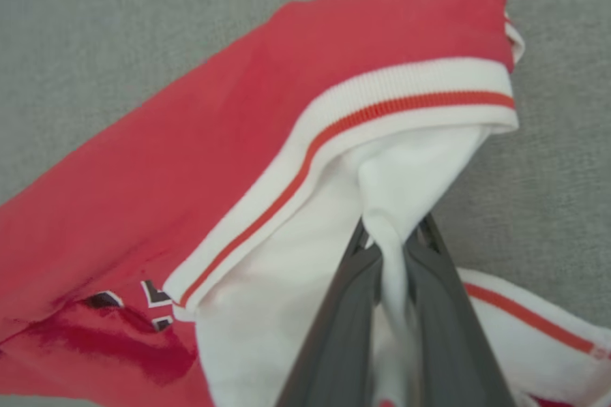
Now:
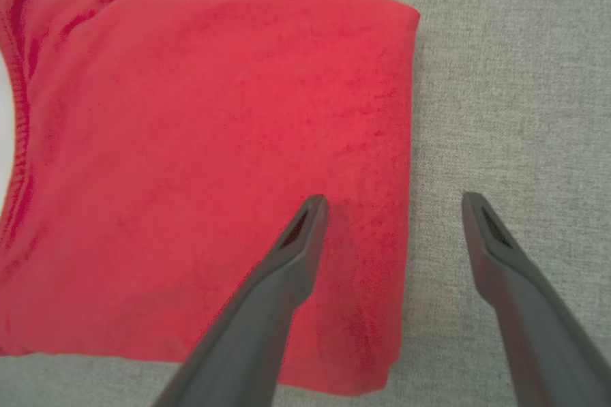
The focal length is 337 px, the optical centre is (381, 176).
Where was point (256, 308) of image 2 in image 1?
on the gripper
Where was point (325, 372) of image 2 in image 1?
out of view
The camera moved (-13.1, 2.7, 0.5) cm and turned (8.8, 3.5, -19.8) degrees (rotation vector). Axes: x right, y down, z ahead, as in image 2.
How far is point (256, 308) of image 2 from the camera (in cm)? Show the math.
Match in image 1: it moves with the camera, so can't triangulate
Depth ≈ 6.9 cm
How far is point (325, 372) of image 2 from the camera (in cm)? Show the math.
Match in image 1: out of view, so can't triangulate
Depth ≈ 11.9 cm
